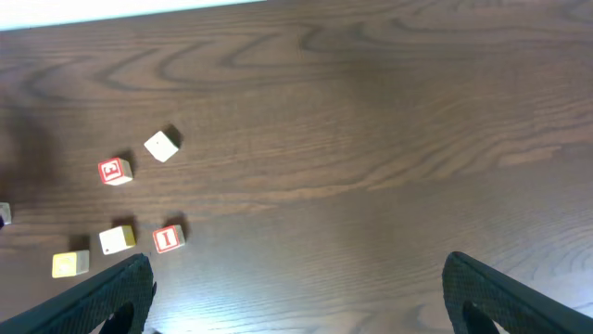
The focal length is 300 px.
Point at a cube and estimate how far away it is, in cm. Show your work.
Pixel: (114, 168)
Endpoints: (111, 159), (119, 183)
Size in the image = √((119 − 111)² + (183 − 159)²) = 25 px
Real size ≈ 3.7 cm
Distance from the camera = focal length × real size / size in the image = 300 × 3.7 / 25 = 44.4 cm
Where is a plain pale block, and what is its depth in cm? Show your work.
Pixel: (159, 145)
Endpoints: (152, 137), (170, 157)
Size in the image = √((170 − 152)² + (157 − 137)²) = 27 px
Real size ≈ 3.8 cm
Distance from the camera = focal length × real size / size in the image = 300 × 3.8 / 27 = 42.2 cm
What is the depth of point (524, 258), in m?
0.465
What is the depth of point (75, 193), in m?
0.444
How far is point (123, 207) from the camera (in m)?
0.445
